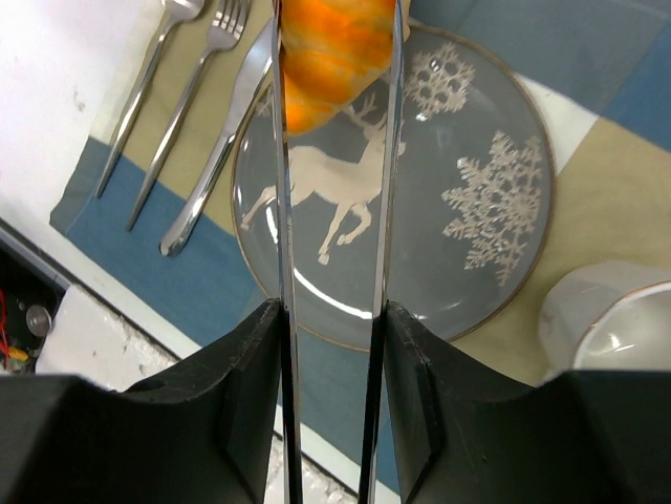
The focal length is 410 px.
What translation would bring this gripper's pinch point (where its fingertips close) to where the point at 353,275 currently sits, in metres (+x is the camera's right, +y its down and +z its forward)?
(0.015, -0.003, 0.143)

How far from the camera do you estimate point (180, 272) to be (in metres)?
0.341

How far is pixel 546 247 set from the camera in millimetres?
260

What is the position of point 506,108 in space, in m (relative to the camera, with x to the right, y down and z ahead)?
(0.107, -0.086, 0.251)

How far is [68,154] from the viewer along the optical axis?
1.195 ft

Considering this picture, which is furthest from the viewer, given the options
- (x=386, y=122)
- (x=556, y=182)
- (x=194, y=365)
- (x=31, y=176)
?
(x=31, y=176)

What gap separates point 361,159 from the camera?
0.935 ft

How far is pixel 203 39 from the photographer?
31.4 cm

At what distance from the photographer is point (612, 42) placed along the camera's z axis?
0.241 metres

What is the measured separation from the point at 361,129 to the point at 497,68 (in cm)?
9.2

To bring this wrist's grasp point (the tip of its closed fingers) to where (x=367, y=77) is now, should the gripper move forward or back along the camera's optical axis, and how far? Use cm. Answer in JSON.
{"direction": "forward", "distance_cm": 5.7}

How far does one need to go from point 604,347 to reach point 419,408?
0.799 ft

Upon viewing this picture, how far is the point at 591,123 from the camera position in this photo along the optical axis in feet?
0.813

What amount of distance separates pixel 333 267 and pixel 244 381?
215 mm

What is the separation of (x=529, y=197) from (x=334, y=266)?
134 millimetres

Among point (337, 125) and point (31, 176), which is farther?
point (31, 176)

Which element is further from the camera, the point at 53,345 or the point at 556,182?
the point at 53,345

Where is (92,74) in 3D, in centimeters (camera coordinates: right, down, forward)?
(-20.4, -15.0, 34.9)

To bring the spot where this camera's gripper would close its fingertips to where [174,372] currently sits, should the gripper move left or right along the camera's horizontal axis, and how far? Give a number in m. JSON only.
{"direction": "left", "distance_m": 0.032}

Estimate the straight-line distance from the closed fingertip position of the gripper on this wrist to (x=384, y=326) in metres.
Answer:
0.027

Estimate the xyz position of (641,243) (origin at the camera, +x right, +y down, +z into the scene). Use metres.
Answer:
(0.186, -0.004, 0.246)

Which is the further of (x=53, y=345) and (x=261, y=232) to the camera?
(x=53, y=345)

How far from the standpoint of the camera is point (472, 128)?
0.260 metres

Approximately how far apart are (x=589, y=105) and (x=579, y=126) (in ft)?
0.043

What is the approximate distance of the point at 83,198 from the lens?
1.185 feet

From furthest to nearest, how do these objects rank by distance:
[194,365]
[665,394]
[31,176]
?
[31,176] → [194,365] → [665,394]

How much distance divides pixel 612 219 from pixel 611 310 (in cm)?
11.7
